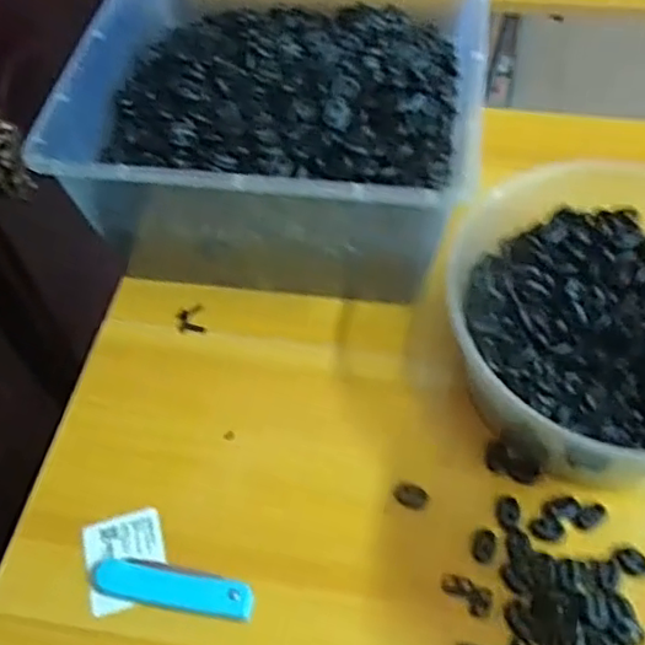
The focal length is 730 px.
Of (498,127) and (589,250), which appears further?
(498,127)

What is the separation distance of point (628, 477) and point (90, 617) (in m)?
0.361

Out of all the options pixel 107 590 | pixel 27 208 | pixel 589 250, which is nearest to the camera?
pixel 107 590

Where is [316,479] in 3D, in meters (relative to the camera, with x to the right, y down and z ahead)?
(-0.004, 0.109, 0.505)

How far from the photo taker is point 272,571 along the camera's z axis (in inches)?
18.86

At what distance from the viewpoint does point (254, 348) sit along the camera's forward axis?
1.847 ft

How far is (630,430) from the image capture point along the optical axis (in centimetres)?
45.6

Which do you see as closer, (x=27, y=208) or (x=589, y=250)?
(x=589, y=250)

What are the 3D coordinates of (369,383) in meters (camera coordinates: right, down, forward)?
(0.034, 0.045, 0.539)

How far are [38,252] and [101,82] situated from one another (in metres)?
0.175

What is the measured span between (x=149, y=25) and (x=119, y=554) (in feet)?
1.500

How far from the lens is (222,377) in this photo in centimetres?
54.7

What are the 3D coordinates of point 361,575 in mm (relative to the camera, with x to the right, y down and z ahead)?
(25, 163, 471)

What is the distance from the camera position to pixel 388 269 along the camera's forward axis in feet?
1.843

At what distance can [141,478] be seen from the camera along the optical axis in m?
0.502

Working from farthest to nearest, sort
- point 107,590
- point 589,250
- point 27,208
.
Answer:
1. point 27,208
2. point 589,250
3. point 107,590

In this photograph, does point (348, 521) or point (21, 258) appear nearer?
point (348, 521)

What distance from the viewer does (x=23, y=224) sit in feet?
2.093

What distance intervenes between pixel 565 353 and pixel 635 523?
122 millimetres

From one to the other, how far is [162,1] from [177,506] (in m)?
0.458

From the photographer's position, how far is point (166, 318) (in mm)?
572

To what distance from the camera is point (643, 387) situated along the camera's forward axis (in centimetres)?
48.6

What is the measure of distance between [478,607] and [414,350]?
18.6 cm
